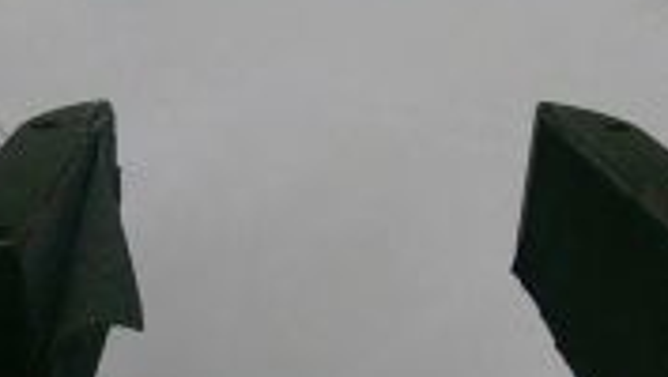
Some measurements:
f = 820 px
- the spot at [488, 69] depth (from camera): 26 centimeters
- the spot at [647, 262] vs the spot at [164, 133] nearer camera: the spot at [647, 262]
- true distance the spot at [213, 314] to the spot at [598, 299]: 12 centimeters
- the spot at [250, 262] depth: 21 centimeters
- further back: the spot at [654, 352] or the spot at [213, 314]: the spot at [213, 314]
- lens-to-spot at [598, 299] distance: 9 centimeters
